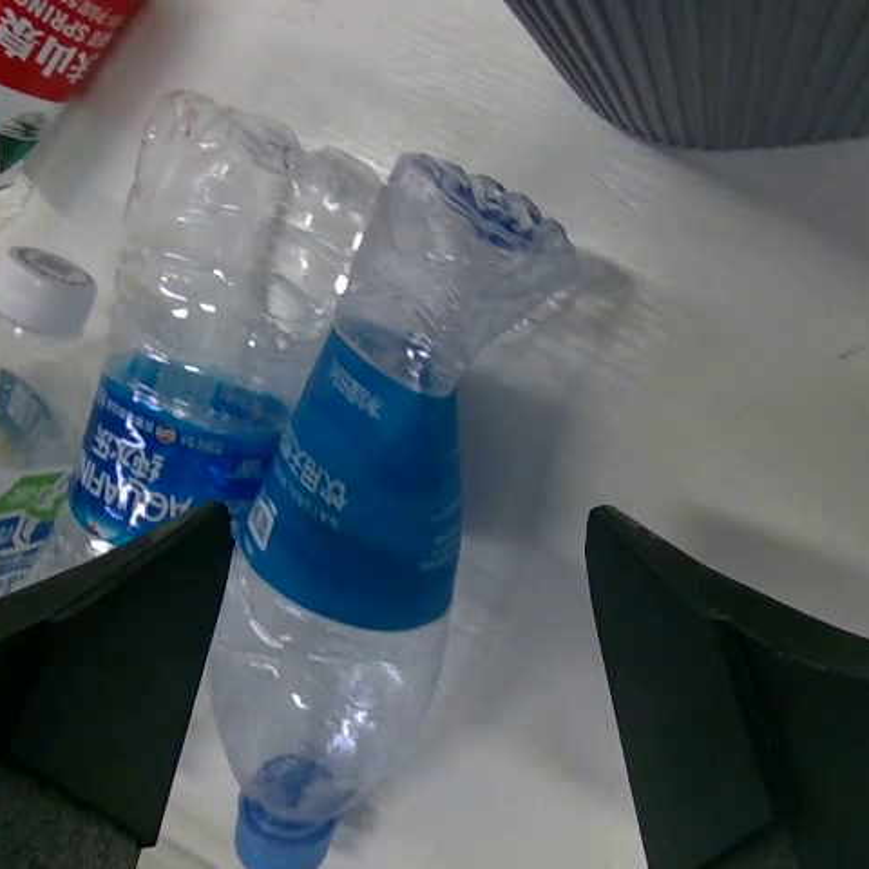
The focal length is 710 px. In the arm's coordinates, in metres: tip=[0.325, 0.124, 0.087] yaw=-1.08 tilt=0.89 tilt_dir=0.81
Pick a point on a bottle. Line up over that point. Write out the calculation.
Bottle: at (334, 620)
Where the gripper would land: (420, 514)
Error right in the image ≈ -0.024 m
Error up in the image ≈ -0.027 m
Image right, in the arm's axes = (cos(yaw), sin(yaw)) = (cos(-1.08), sin(-1.08)) = (0.471, -0.882)
Image up, in the arm's axes = (-sin(yaw), cos(yaw)) = (0.882, 0.471)
Move = error right × image right + error up × image up = -0.024 × (0.471, -0.882) + (-0.027) × (0.882, 0.471) = (-0.035, 0.008) m
Goal = tip + move = (0.325, 0.124) + (-0.035, 0.008) = (0.290, 0.132) m
Length of the move = √((-0.035)² + 0.008²) = 0.036 m
Already lined up (within 0.02 m)? 0.036 ≥ 0.02, so no
